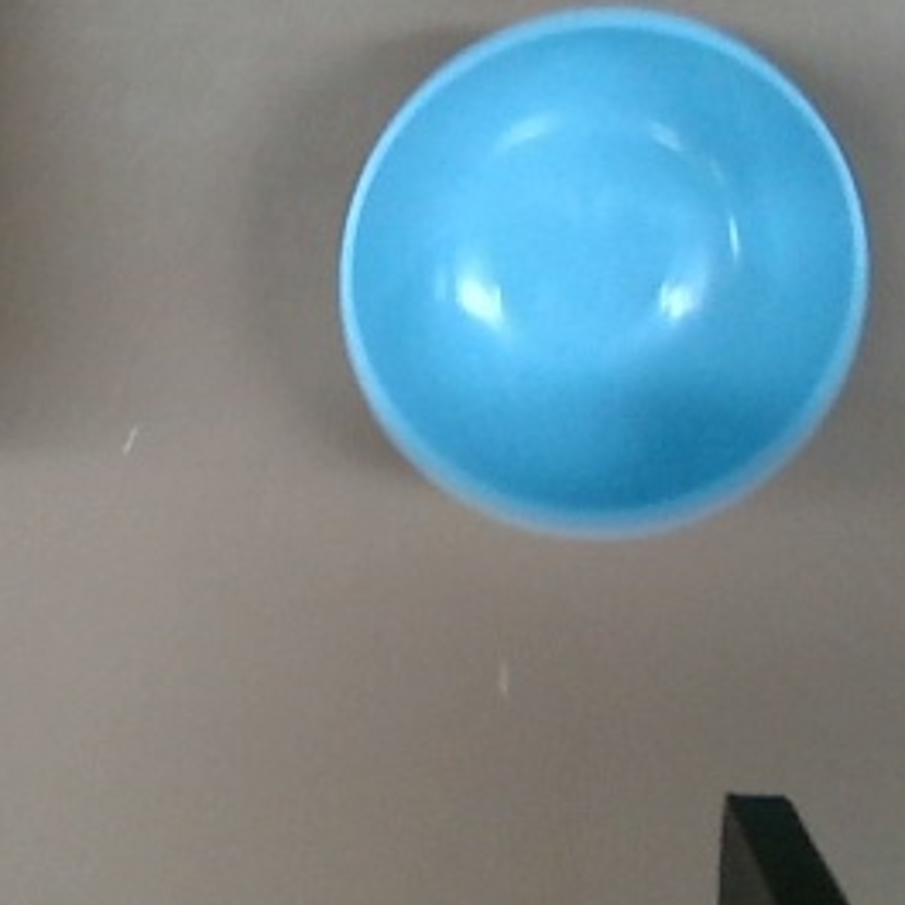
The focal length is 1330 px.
So how far away from us is the blue bowl in this picture? Tell me briefly.
Roughly 37.0 cm from the viewpoint.
I'd like to know the width of the blue bowl. Tell me briefly.
Around 13.5 cm, I'd say.
